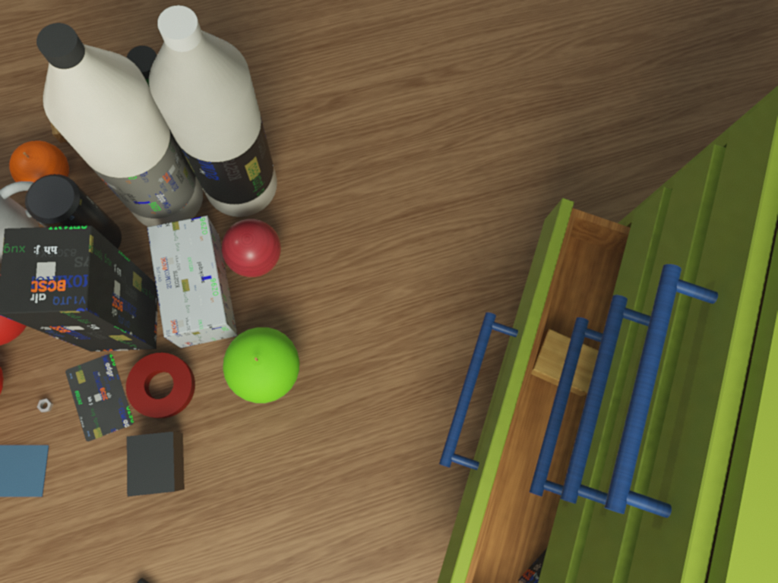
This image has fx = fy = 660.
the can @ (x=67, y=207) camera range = 65 centimeters
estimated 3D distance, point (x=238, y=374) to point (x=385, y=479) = 20 centimeters
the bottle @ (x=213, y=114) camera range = 57 centimeters
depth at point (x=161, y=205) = 72 centimeters
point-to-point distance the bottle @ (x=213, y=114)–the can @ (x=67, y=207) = 20 centimeters
